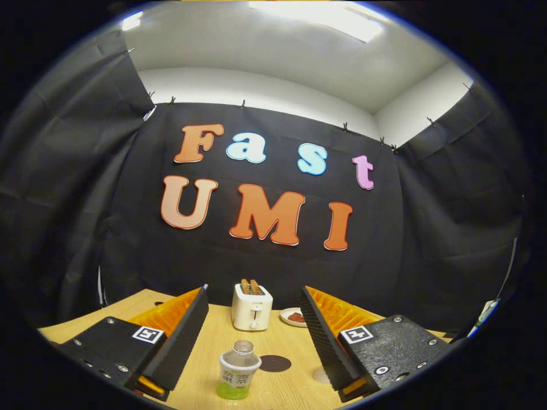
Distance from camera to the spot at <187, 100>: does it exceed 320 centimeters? no
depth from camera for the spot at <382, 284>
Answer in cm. 91.1 centimeters
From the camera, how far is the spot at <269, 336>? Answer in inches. 18.3 inches
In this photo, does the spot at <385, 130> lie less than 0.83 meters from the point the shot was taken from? no
